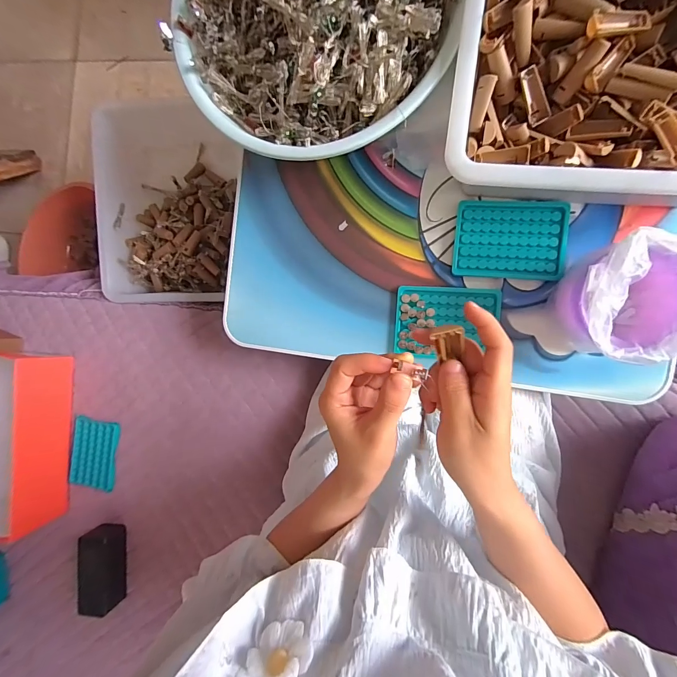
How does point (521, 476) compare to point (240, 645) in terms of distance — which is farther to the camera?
point (521, 476)

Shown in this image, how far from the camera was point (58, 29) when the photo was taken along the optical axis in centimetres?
117.3

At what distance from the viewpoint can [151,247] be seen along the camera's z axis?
0.675 meters

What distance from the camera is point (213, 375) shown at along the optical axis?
22.91 inches

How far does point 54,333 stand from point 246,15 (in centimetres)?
61.6

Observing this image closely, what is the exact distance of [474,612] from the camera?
22.2cm

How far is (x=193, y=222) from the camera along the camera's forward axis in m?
0.657

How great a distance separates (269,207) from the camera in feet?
1.598

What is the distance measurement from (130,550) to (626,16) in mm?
950

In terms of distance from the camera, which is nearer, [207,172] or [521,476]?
[521,476]

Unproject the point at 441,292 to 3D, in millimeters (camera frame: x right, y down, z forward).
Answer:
(137, -62, 450)

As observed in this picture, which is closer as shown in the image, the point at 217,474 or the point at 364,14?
the point at 364,14

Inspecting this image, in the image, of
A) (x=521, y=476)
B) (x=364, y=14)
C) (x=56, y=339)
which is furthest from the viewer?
(x=56, y=339)

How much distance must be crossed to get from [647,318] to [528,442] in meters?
0.193

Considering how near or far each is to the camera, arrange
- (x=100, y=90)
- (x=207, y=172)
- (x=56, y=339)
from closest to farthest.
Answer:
(x=56, y=339), (x=207, y=172), (x=100, y=90)

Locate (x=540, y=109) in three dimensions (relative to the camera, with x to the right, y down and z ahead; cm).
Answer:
(20.3, -23.0, 33.9)

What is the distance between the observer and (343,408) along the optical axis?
25.0 cm

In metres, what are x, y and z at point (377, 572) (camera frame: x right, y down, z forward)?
(0.028, 0.168, 0.242)

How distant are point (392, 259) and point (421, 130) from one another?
0.161 m

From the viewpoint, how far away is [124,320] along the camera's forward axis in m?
0.623

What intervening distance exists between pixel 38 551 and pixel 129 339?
43.2cm

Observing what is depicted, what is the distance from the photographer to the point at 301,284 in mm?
491

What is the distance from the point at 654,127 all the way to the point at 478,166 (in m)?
0.146
